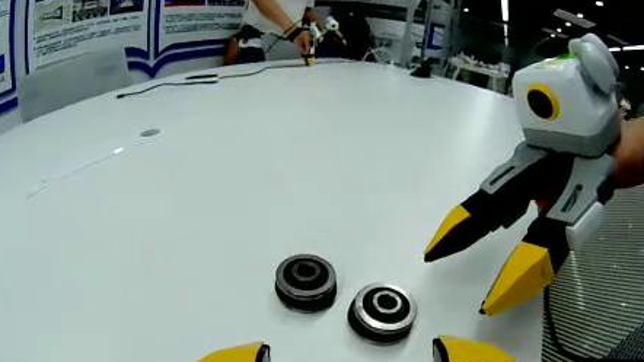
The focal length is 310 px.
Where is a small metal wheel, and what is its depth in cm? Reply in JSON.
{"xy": [306, 280], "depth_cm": 19.8}
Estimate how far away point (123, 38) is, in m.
1.47
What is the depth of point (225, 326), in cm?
17.9
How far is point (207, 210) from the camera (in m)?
0.28
